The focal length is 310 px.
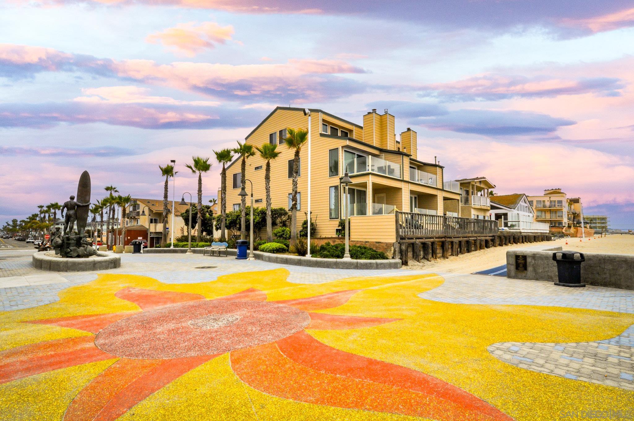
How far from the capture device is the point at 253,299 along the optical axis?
8.83m

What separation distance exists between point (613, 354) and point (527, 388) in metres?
2.24

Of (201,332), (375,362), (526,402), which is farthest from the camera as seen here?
(201,332)

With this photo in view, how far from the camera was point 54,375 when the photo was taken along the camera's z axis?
13.6 ft

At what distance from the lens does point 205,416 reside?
322 centimetres

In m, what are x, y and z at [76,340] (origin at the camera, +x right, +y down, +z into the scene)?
(-4.18, 2.27, 5.46)

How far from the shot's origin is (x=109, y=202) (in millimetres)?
56188

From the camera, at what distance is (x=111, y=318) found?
6945 mm

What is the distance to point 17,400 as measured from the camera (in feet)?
11.6

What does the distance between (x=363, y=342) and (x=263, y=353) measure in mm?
1697

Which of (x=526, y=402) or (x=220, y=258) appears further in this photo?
(x=220, y=258)

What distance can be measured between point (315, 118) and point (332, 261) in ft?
54.9

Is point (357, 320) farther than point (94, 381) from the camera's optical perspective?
Yes

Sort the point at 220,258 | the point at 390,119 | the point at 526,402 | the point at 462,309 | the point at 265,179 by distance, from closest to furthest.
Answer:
1. the point at 526,402
2. the point at 462,309
3. the point at 220,258
4. the point at 265,179
5. the point at 390,119

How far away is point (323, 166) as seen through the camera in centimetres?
2705

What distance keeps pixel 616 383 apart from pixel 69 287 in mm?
13430

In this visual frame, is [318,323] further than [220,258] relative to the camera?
No

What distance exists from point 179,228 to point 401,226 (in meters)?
49.6

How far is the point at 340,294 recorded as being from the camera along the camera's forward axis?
9523 millimetres

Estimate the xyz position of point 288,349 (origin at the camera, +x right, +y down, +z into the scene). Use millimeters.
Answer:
(-450, 2224, 5035)

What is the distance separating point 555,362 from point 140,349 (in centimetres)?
629

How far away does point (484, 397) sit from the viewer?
3.56 m

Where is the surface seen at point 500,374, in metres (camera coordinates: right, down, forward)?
(2.42, 2.16, 4.14)
